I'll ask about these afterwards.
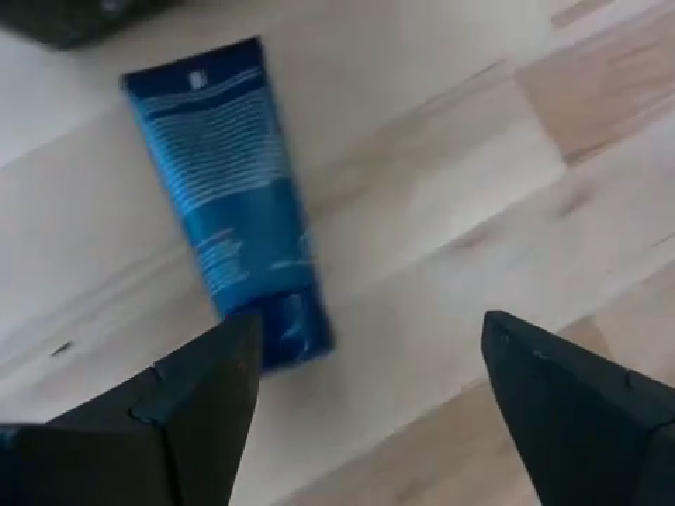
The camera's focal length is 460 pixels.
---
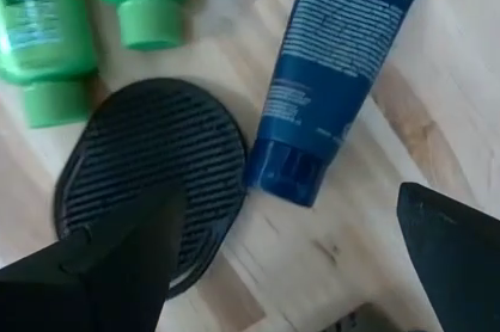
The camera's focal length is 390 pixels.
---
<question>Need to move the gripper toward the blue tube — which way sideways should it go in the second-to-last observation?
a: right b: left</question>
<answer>b</answer>
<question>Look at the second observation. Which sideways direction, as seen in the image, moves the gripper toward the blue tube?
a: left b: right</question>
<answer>b</answer>
